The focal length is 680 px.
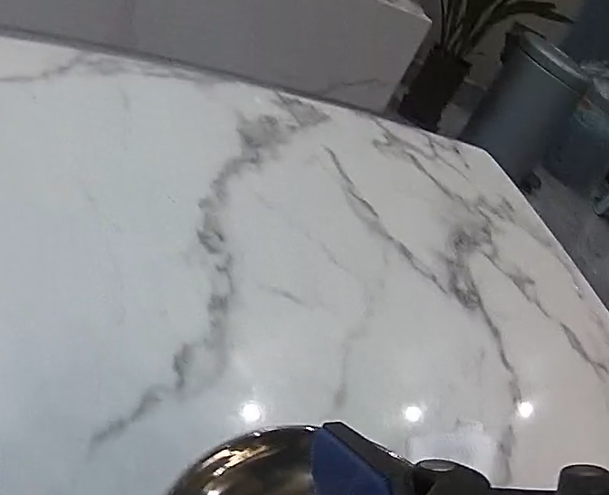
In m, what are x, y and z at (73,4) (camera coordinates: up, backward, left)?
(0.522, -1.307, 0.467)

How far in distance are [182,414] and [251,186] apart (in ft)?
0.659

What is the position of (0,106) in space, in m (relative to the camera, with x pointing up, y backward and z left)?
(0.092, -0.389, 0.188)

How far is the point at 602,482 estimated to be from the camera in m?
0.089

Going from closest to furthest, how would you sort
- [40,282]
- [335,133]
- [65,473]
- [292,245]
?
[65,473]
[40,282]
[292,245]
[335,133]

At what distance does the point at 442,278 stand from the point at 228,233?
170 mm

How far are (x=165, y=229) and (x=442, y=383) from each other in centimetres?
18.5

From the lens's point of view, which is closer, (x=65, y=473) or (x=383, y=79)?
(x=65, y=473)

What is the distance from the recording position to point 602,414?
457mm

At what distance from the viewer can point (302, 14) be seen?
5.008 feet

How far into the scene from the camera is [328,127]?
58.1cm

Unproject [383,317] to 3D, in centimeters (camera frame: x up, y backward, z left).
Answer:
(-4.2, -41.0, -4.9)

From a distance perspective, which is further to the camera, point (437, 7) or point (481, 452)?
point (437, 7)

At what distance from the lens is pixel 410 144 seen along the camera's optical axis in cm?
64.3

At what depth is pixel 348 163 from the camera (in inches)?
21.47

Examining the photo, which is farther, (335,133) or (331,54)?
(331,54)

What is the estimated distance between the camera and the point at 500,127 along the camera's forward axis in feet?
6.103

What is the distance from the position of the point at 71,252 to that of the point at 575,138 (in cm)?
206.2

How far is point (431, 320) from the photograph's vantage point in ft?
1.417

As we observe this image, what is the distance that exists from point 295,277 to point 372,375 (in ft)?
0.244

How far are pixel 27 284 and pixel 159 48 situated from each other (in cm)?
126.0

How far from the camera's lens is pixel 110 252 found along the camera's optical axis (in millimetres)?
338

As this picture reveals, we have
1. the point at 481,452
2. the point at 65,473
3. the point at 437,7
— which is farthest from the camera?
the point at 437,7
